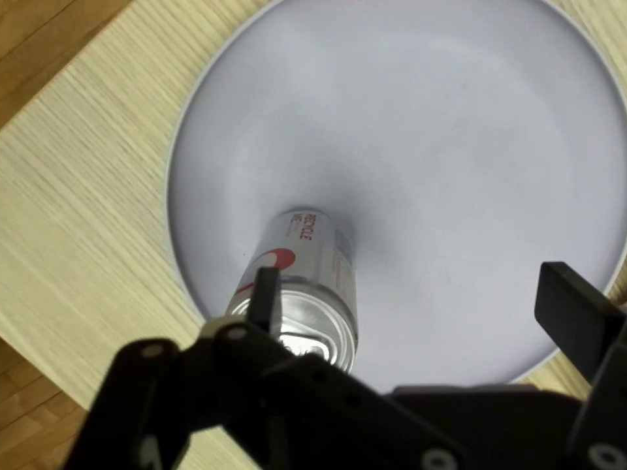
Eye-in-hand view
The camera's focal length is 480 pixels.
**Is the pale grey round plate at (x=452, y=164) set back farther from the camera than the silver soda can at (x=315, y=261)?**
Yes

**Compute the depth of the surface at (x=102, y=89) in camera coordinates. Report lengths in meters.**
0.264 meters

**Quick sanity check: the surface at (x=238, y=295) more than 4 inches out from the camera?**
Yes

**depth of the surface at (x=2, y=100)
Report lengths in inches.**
38.1 inches

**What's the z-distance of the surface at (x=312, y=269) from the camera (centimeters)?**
20.0 centimeters

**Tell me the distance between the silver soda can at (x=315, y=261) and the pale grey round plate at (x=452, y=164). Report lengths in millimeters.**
113 millimeters

